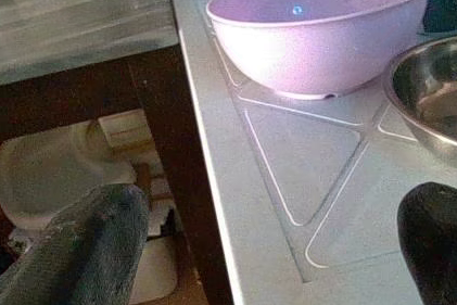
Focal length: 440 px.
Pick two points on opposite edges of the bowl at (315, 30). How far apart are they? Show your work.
Actual size ≈ 12.1 cm
Opposite edges: (223, 49), (424, 9)
Size in the image = √((424 - 223)² + (49 - 9)²) = 205 px
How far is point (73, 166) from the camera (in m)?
1.012
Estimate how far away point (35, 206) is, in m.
0.928
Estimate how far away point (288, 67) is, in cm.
25.5
